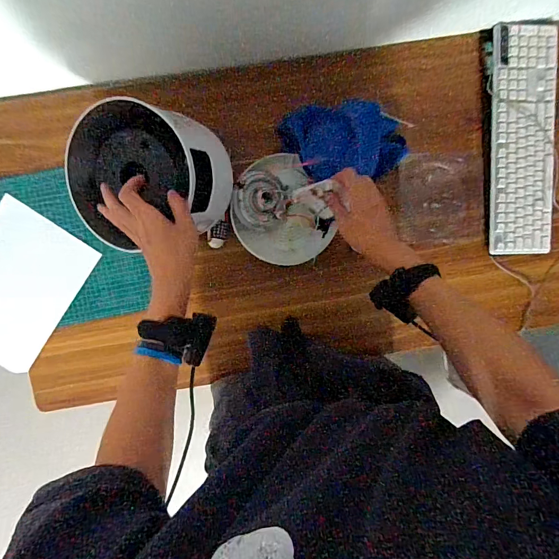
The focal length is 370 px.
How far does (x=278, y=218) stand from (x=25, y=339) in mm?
572

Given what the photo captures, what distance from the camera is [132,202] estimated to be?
0.461 meters

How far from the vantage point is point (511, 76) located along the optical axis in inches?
29.07

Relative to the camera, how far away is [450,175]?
74.6cm

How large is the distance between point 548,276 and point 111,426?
962 millimetres

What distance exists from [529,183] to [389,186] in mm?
276

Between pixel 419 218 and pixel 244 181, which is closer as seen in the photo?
pixel 244 181

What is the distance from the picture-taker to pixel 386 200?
734mm

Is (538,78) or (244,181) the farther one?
(538,78)

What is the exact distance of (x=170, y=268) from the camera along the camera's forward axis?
46.2 cm

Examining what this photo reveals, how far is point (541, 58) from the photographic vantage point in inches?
29.07

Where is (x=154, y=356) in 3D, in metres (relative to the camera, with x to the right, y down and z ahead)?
(-0.152, 0.093, 0.435)

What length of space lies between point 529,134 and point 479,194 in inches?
5.82

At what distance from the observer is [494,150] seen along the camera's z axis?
743 millimetres

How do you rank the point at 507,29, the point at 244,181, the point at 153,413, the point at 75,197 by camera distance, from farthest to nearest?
the point at 507,29 > the point at 244,181 > the point at 75,197 > the point at 153,413

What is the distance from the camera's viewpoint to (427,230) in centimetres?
76.2

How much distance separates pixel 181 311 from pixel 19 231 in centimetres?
46.5

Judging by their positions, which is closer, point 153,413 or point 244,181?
point 153,413

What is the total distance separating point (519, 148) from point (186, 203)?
0.662 m

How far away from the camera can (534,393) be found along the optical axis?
0.370 metres

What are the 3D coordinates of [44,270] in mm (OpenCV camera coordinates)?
(-480, -18, 726)

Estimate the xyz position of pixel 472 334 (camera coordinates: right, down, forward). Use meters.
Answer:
(0.217, 0.062, 0.420)

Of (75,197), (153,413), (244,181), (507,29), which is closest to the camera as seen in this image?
(153,413)
